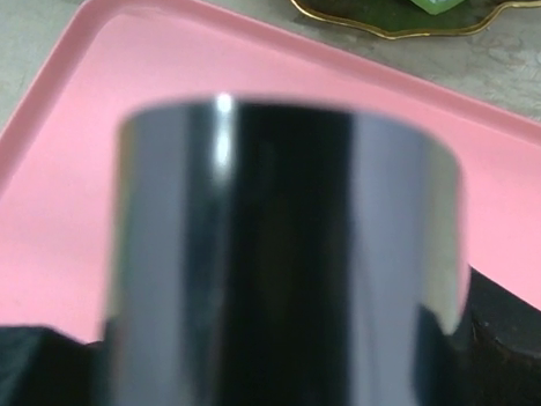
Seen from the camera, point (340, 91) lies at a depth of 26.8 centimetres.
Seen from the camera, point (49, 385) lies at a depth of 3.9 centimetres.
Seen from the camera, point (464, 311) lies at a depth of 8.2 centimetres.
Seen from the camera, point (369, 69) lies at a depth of 26.3 centimetres.
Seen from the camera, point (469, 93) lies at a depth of 26.5 centimetres.
